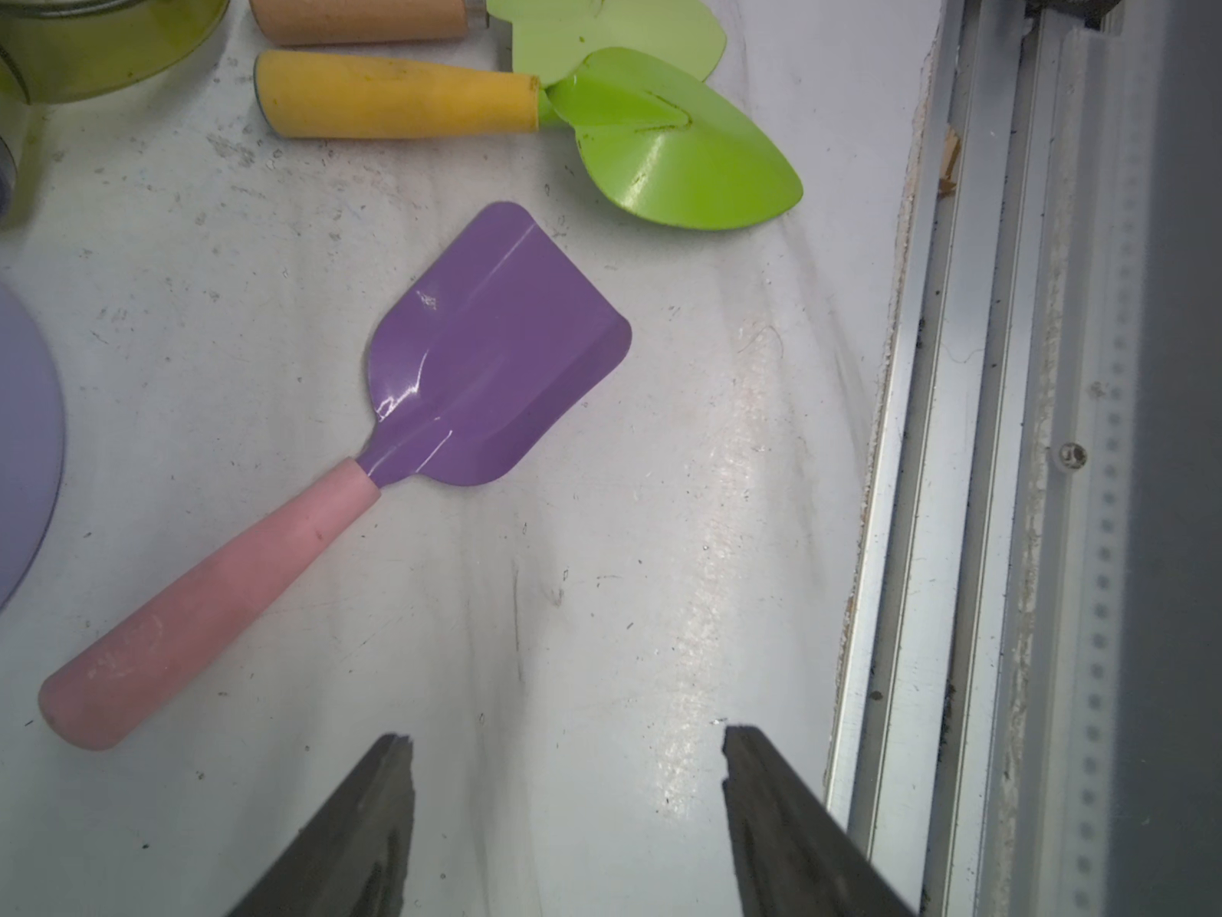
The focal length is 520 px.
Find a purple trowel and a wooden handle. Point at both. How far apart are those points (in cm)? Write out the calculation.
Purple trowel: at (502, 336), depth ≈ 18.7 cm
Wooden handle: at (323, 94), depth ≈ 17.7 cm
Difference in the image plane ≈ 9.7 cm
Depth difference = 18.7 - 17.7 = 1.0 cm
Total distance = √(difference in the image plane² + depth difference²) = √(9.7² + 1.0²) = 9.8 cm
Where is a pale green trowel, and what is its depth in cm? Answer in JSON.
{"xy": [558, 27], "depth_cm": 20.0}
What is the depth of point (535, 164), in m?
0.207
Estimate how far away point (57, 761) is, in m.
0.163
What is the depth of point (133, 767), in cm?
16.4
